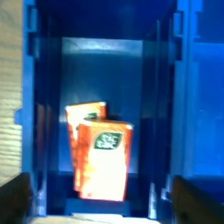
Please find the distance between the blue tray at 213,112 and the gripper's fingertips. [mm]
My estimate: 163 mm.
